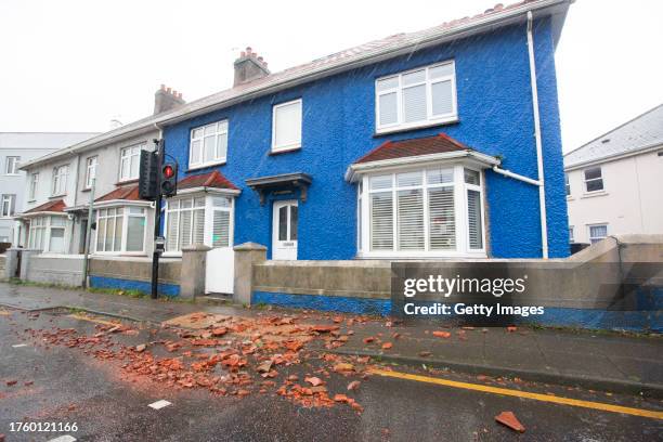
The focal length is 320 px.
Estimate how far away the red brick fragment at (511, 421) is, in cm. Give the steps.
Edge pixels: (496, 415), (525, 430)
Actual size ≈ 28.0 cm
Apparent size = √((525 − 496)² + (430 − 415)²) = 33 px
Depth = focal length × actual size / apparent size = 320 × 28.0 / 33 = 271.5 cm
